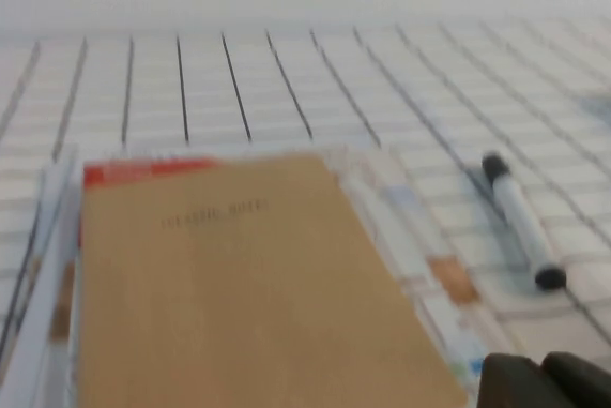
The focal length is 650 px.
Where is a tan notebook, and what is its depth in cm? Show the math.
Pixel: (256, 343)
Edges: (80, 348), (401, 294)
Apparent size = sqrt((401 - 80)**2 + (348 - 294)**2) = 326 px
Actual size ~ 13.4 cm
Distance from the camera = focal length * actual size / apparent size = 650 * 13.4 / 326 = 26.7 cm
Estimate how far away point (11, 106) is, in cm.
51.7
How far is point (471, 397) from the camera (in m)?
0.252
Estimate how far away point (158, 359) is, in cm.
25.2
